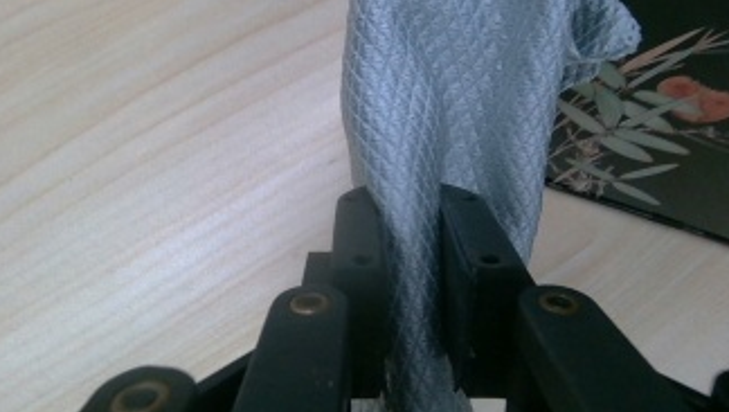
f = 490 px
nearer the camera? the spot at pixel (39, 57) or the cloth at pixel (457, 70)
the cloth at pixel (457, 70)
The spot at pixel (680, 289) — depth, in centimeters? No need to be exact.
roughly 19 centimeters
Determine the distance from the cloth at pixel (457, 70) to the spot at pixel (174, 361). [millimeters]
roughly 142 millimeters
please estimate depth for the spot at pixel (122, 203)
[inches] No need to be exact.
roughly 7 inches
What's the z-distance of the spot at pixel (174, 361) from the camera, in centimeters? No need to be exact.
roughly 17 centimeters
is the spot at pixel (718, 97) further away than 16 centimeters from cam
nope
